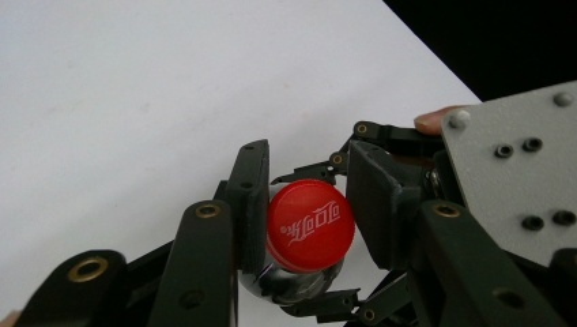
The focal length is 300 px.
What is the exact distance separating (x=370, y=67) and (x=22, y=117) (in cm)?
37.7

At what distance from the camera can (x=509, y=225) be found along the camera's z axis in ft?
0.31

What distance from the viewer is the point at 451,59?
0.51 metres

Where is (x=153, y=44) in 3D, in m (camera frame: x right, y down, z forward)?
(-0.144, -0.127, 0.312)

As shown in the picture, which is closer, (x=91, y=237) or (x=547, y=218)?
(x=547, y=218)

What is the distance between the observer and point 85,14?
0.30m

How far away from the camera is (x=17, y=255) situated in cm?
21.9

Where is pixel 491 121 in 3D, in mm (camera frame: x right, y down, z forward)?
(70, -14, 101)

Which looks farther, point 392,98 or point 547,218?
point 392,98

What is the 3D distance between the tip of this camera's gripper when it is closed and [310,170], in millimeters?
67

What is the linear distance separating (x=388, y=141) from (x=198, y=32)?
10.56 inches

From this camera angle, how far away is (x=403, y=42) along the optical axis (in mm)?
430

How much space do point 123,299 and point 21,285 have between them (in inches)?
9.06

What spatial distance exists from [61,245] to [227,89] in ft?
0.67

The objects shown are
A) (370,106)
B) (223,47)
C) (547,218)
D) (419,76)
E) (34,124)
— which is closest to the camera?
(547,218)

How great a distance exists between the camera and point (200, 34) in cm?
33.3

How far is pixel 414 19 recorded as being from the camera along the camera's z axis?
1.615 feet

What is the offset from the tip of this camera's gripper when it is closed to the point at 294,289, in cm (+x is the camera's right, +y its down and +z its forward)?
(-0.7, 5.3, 1.8)

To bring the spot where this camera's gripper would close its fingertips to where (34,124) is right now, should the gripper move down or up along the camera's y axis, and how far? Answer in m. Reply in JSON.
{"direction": "up", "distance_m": 0.036}

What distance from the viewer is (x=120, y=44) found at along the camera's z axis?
0.988 feet

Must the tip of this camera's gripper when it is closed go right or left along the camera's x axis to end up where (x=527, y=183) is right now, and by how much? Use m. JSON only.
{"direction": "right", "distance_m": 0.066}

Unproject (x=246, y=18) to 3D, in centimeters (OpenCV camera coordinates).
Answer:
(-5.1, -17.8, 36.1)

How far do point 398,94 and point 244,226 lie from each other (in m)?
0.36

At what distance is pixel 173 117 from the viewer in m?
0.29

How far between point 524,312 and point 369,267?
0.869 ft

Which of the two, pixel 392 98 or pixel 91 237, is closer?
pixel 91 237

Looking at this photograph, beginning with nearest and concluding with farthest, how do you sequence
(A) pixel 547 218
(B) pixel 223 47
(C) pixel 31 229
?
(A) pixel 547 218 → (C) pixel 31 229 → (B) pixel 223 47
